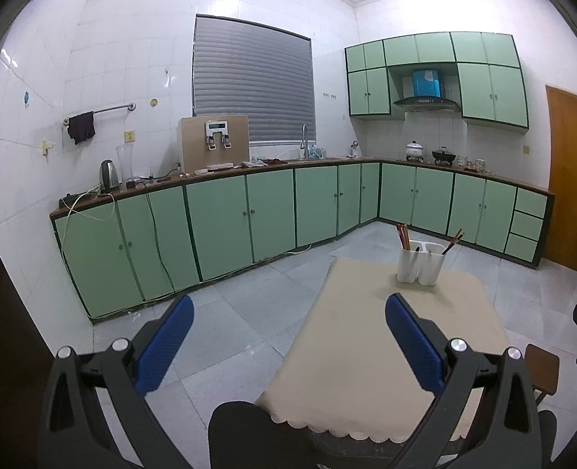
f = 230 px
| beige cloth in view | yes |
| white two-compartment utensil holder in view | yes |
| kettle (x, y) | [109, 176] |
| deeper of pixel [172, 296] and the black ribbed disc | black ribbed disc not found |
